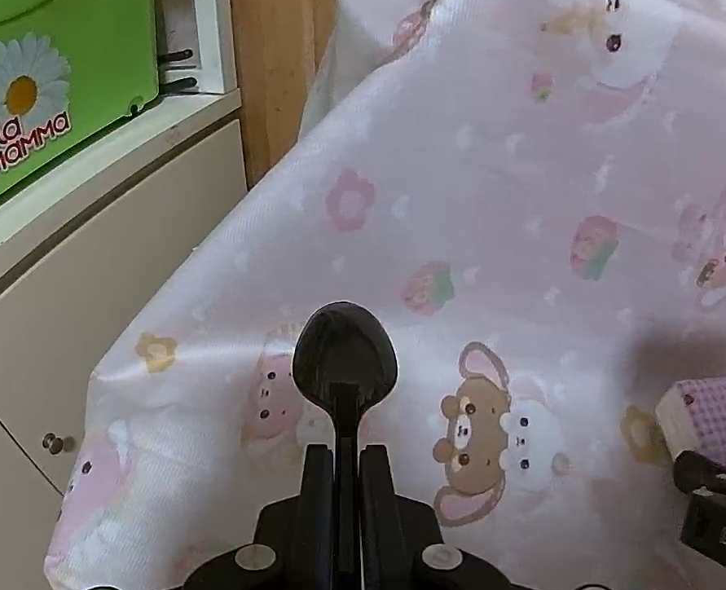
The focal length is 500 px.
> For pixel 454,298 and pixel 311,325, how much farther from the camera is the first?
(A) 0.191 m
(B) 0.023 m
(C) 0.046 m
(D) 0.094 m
D
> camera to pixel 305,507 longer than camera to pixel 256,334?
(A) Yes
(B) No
B
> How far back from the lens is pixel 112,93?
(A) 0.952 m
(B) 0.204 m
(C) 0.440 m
C
